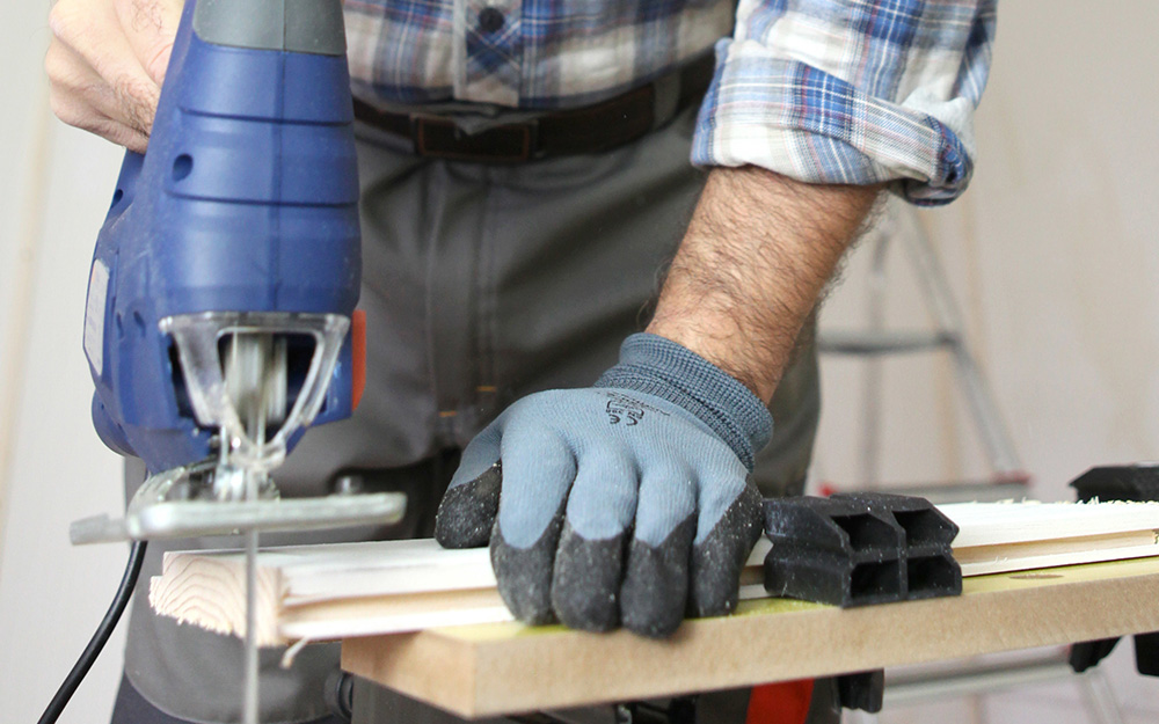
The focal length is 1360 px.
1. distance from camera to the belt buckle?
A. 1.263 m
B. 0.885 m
B. 0.885 m
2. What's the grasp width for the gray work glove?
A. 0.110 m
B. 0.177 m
A. 0.110 m
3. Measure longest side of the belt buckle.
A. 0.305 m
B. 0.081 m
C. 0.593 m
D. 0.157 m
B. 0.081 m
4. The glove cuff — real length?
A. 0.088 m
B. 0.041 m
A. 0.088 m
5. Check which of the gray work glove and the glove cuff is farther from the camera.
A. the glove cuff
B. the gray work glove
A. the glove cuff
